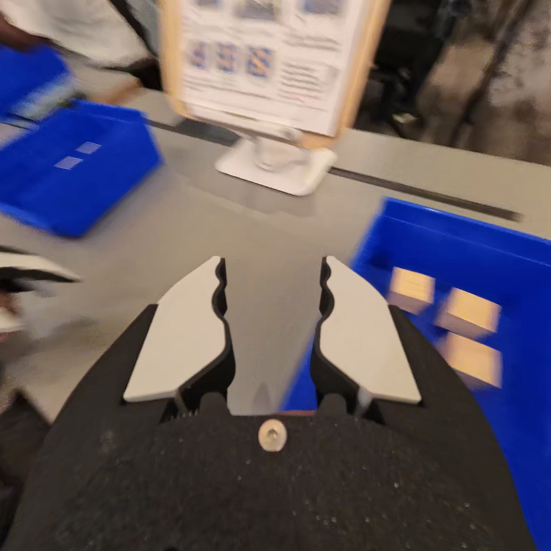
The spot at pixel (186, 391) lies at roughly 62 millimeters from the camera.
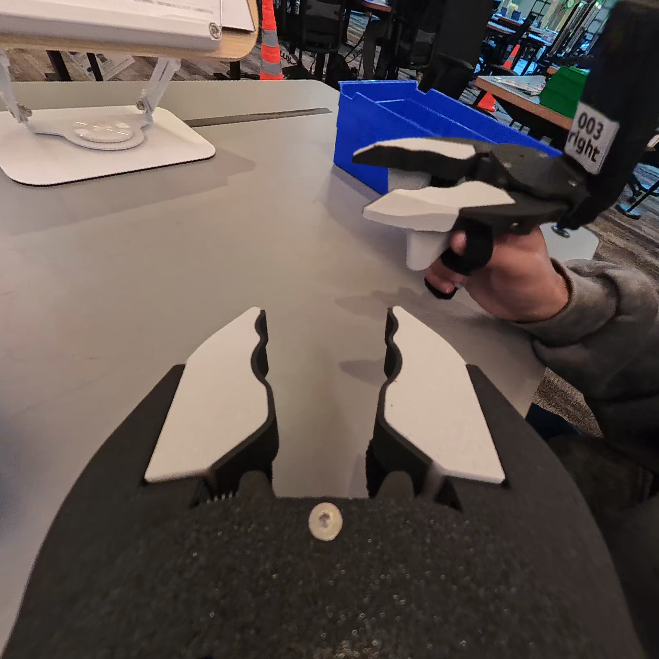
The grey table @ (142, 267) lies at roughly 251 millimeters from the camera.
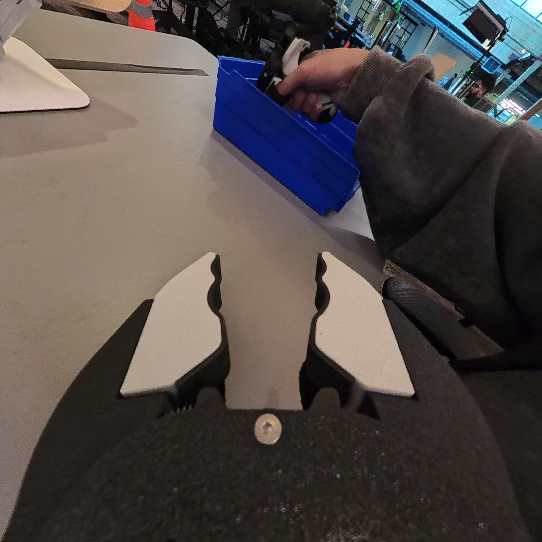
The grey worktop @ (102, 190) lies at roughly 250 millimeters from the camera.
